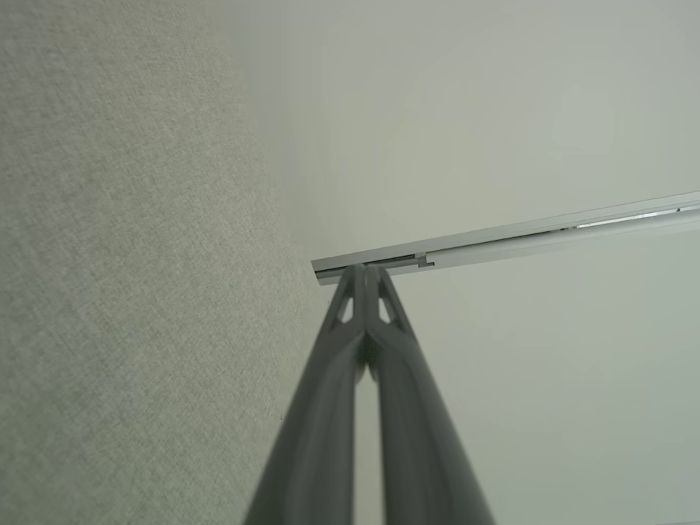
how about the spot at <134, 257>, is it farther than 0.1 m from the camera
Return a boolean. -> true
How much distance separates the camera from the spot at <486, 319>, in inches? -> The camera is 30.7 in from the spot at <486, 319>.
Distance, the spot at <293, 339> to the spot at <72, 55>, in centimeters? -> Around 26.0 cm, point to point.
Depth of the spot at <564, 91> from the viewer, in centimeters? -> It's 55.2 cm away.
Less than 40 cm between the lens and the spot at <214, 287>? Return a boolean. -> true
